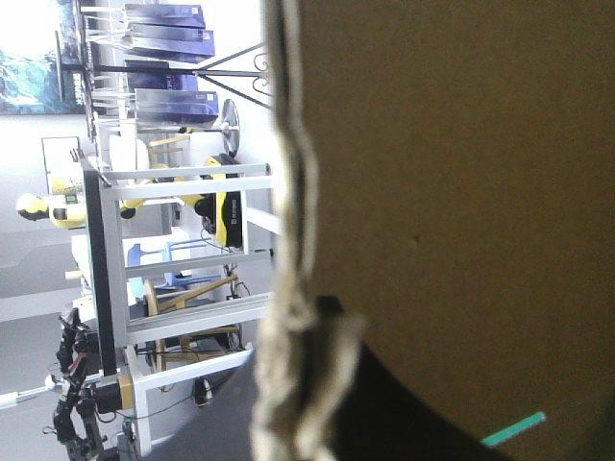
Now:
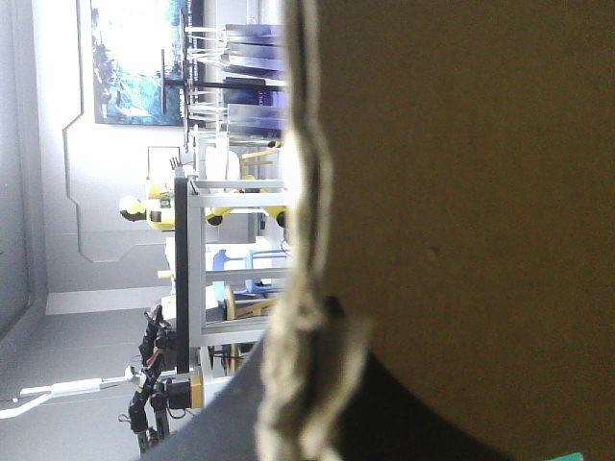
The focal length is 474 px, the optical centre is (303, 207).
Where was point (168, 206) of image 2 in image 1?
[75, 201]
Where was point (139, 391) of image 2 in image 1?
[64, 399]
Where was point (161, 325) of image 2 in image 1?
[79, 328]
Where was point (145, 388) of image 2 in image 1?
[70, 396]
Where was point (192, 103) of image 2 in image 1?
[92, 89]
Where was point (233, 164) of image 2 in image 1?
[142, 153]
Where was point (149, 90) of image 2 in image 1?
[38, 76]
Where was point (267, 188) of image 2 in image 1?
[181, 176]
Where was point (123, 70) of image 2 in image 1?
[5, 54]
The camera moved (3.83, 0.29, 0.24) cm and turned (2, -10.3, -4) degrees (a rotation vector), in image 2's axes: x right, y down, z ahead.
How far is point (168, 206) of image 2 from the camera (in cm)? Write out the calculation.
Match in image 1: (75, 201)
Lens distortion: small
Corrected for the turn = (75, 201) rotated by (-2, 10.3, 4) degrees = (173, 205)
Parallax in x = 173 - 168 = 5 px, too small to triangulate
Depth: about 349.8 cm
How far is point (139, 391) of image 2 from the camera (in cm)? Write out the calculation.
Match in image 1: (64, 399)
Lens distortion: small
Corrected for the turn = (64, 399) rotated by (-2, 10.3, 4) degrees = (148, 391)
Parallax in x = 148 - 139 = 9 px, too small to triangulate
Depth: about 199.7 cm
